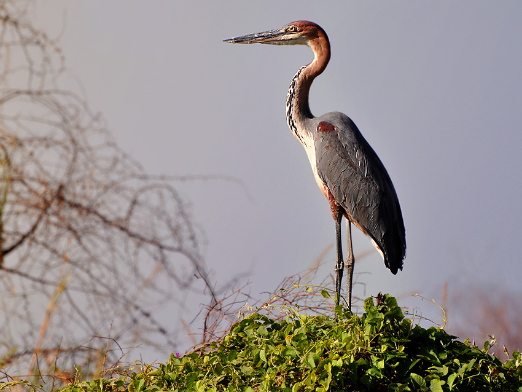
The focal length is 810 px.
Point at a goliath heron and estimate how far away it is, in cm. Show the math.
Pixel: (339, 158)
Endpoints: (283, 27), (391, 271)
Apparent size = √((391 - 283)² + (271 - 27)²) = 267 px
Physical size ≈ 101.0 cm
Depth = focal length × physical size / apparent size = 810 × 101.0 / 267 = 306.4 cm
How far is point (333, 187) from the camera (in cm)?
306.4
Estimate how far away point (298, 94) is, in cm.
318.9
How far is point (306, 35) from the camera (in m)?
3.16
